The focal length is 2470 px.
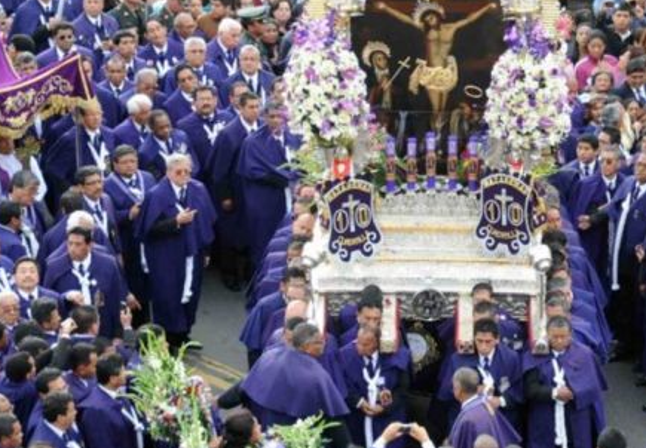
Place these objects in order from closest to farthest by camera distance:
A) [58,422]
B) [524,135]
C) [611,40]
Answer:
[58,422]
[524,135]
[611,40]

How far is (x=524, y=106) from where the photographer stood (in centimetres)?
2129

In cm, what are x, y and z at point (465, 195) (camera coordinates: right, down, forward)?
(125, -25, 2174)

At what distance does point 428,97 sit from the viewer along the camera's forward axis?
72.8ft

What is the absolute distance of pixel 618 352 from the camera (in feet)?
76.9

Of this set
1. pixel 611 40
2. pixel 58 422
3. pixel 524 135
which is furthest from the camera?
pixel 611 40

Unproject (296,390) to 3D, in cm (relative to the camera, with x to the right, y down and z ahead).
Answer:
(-20, 128, 1885)

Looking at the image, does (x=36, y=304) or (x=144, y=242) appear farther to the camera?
(x=144, y=242)

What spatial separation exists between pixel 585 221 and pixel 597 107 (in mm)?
2061

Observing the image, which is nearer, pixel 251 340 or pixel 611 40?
pixel 251 340

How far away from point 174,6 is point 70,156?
4.40m

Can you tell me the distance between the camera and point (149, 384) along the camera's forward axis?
18.3 m

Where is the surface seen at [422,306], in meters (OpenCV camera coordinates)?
(0.83, 0.69, 20.69)

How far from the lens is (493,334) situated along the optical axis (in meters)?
19.7

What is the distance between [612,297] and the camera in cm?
2348

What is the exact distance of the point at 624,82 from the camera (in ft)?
85.4

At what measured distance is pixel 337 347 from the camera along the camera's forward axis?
19.9 metres

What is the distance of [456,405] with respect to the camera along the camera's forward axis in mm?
19711

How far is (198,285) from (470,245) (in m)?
3.22

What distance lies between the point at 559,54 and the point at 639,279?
2.47 metres

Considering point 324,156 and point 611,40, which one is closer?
point 324,156

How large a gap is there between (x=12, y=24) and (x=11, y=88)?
4.93 metres

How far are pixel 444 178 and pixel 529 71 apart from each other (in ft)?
4.26
